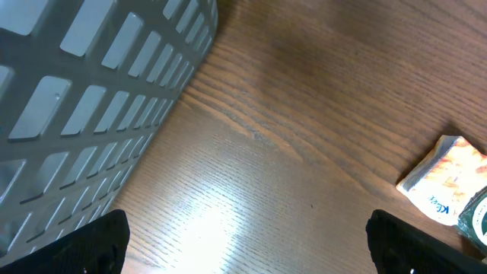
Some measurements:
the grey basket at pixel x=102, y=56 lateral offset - Left 6 centimeters
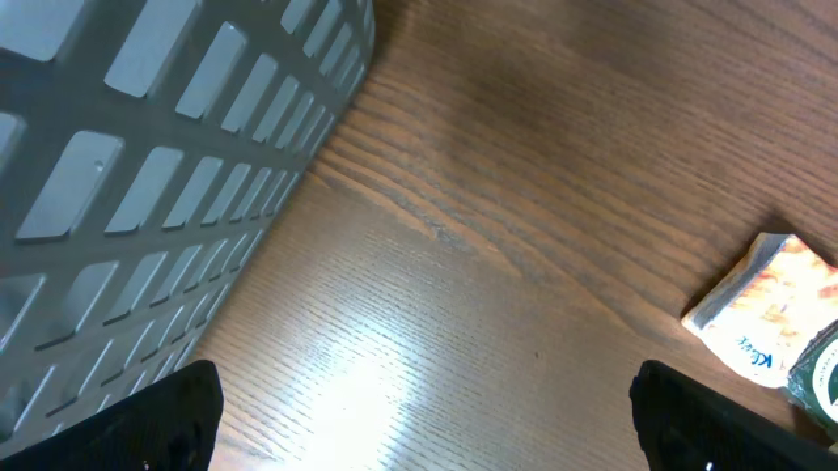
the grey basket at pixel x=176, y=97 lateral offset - Left 6 centimeters
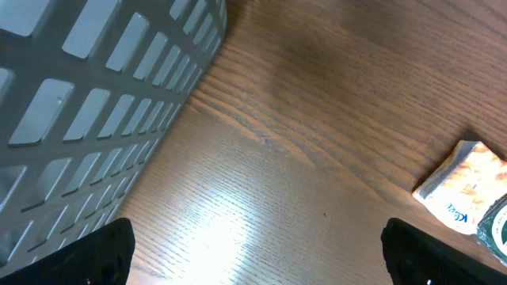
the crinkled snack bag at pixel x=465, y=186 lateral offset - Right 19 centimeters
